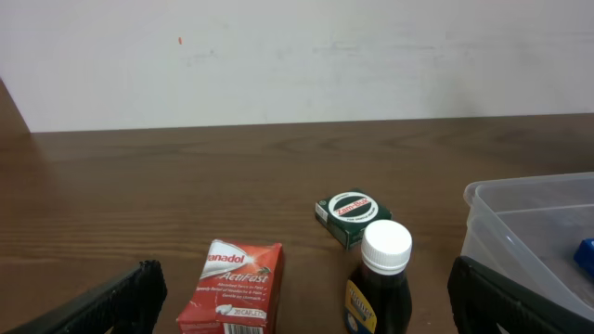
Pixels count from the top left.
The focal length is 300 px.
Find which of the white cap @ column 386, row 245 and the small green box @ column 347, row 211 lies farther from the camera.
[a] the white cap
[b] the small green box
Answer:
b
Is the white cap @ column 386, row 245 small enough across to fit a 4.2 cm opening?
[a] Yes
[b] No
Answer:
a
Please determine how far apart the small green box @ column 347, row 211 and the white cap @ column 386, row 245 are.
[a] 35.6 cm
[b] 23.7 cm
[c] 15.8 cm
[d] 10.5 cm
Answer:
c
